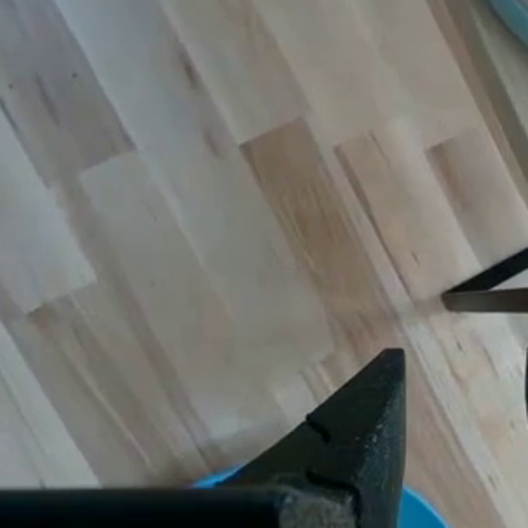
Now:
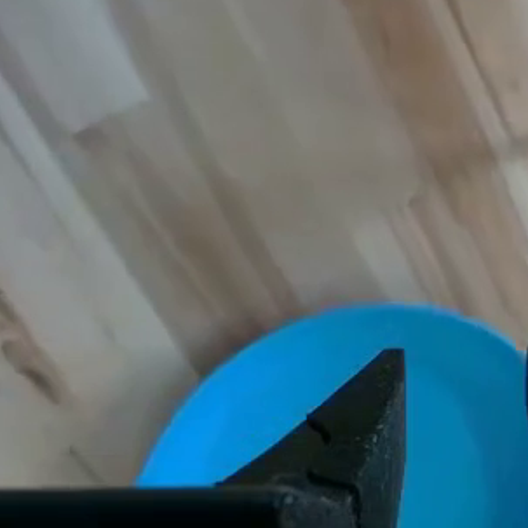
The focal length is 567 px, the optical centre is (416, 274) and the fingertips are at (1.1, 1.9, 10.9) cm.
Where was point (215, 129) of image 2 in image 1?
[152, 305]
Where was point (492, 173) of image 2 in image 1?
[396, 333]
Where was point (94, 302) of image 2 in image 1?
[33, 459]
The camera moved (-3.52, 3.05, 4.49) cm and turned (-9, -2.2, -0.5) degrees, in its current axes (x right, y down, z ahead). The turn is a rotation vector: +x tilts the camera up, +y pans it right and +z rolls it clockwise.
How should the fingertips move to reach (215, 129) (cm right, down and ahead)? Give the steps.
Match in image 1: (152, 305)
Lens distortion: small
Corrected for the turn = (152, 305) rotated by (9, 2.2, 0.5) degrees = (177, 214)
Disparity in y = 214 − 129 = 85 px
Pixels from centre = 214 − 274 = -60 px
Depth = (focal length × move down − pixels from centre × move ahead) / disparity = (567 × 3.05 − (-60) × 4.49) / 85 = (1729.35 − (-269.4)) / 85 = 1998.75 / 85 = 23.5 cm
Right of the camera = (x − centre x) × depth / focal length = (215 − 416) × 23.5 / 567 = -8.3 cm
Down from the camera = (y − centre y) × depth / focal length = (129 − 274) × 23.5 / 567 = -6.0 cm
Offset = (right, down, depth) − fingertips = (-8.3, -6.0, 23.5) − (1.1, 1.9, 10.9) = (-9.4, -7.9, 12.6) cm
Between the fingers? no
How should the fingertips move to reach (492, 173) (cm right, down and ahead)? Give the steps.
Match in image 1: (396, 333)
Lens distortion: small
Corrected for the turn = (396, 333) rotated by (9, 2.2, 0.5) degrees = (418, 244)
Disparity in x = 418 − 492 = -74 px
Pixels from centre = 418 − 416 = 2 px
Depth = (focal length × move right − pixels from centre × move ahead) / disparity = (567 × (-3.52) − 2 × 4.49) / (-74) = (-1995.84 − 8.98) / (-74) = -2004.82 / (-74) = 27.1 cm
Right of the camera = (x − centre x) × depth / focal length = (492 − 416) × 27.1 / 567 = 3.6 cm
Down from the camera = (y − centre y) × depth / focal length = (173 − 274) × 27.1 / 567 = -4.8 cm
Offset = (right, down, depth) − fingertips = (3.6, -4.8, 27.1) − (1.1, 1.9, 10.9) = (2.5, -6.7, 16.2) cm
Between the fingers? no
